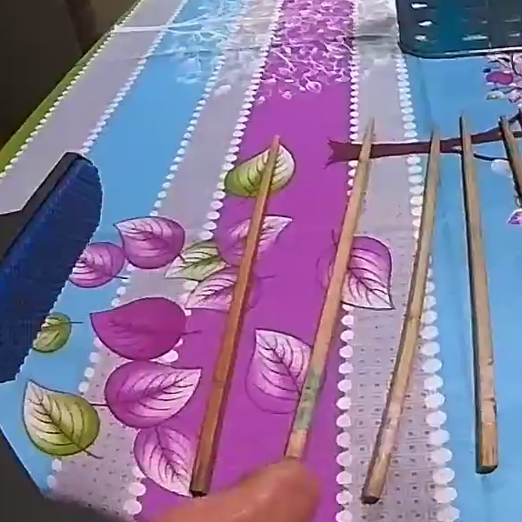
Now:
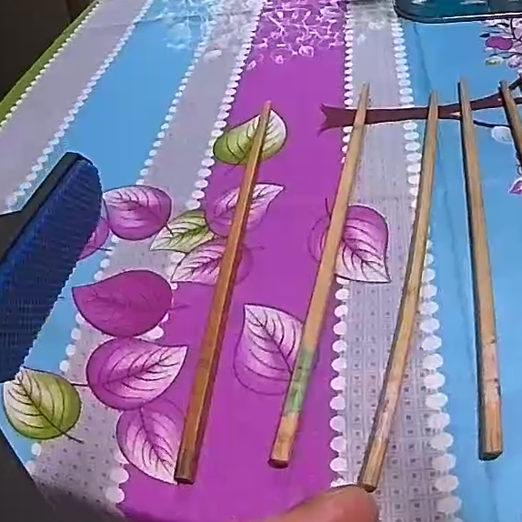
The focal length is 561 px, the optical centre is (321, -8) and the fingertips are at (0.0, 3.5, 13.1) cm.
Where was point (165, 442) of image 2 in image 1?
[180, 457]
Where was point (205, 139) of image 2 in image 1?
[216, 172]
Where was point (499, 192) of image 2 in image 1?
[498, 223]
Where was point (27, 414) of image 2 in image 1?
[48, 432]
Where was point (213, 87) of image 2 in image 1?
[223, 122]
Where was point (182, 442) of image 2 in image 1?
[196, 457]
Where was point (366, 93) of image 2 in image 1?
[371, 128]
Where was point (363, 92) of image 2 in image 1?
[368, 127]
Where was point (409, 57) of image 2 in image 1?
[413, 93]
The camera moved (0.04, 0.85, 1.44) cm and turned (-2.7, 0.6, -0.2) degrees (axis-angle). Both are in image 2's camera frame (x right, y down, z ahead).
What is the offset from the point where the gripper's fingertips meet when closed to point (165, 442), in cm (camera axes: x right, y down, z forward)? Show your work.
Same point in image 1: (180, 457)
Lens distortion: too large to triangulate
Estimated depth ≈ 15.4 cm
Right of the camera ≈ -5.9 cm
Down from the camera ≈ 17.0 cm
From the fingertips = (right, down, depth) - fingertips = (-5.9, 17.0, 15.4) - (0.0, 3.5, 13.1) = (-5.9, 13.5, 2.3) cm
Between the fingers? no
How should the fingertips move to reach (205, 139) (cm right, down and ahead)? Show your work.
Same point in image 1: (216, 172)
Lens distortion: small
Without the rotation = (216, 172) rotated by (2.7, -0.6, 0.2) degrees = (211, 143)
Parallax in x = 211 - 205 = 6 px, too small to triangulate
Estimated depth ≈ 33.1 cm
Right of the camera ≈ -7.2 cm
Down from the camera ≈ 9.0 cm
From the fingertips = (right, down, depth) - fingertips = (-7.2, 9.0, 33.1) - (0.0, 3.5, 13.1) = (-7.2, 5.5, 20.0) cm
Between the fingers? no
